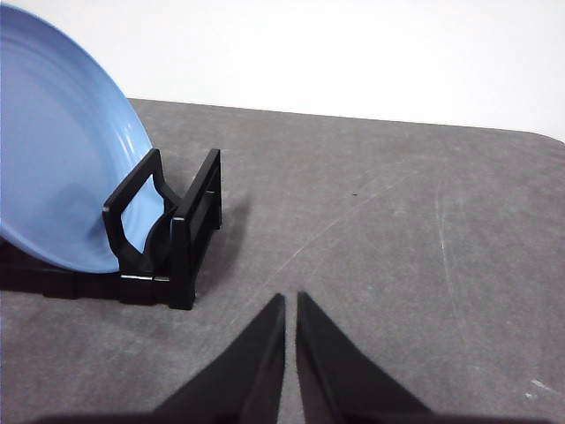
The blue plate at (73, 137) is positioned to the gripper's left.
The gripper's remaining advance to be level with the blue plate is 22.5 cm.
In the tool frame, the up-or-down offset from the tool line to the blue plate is 0.9 cm up.
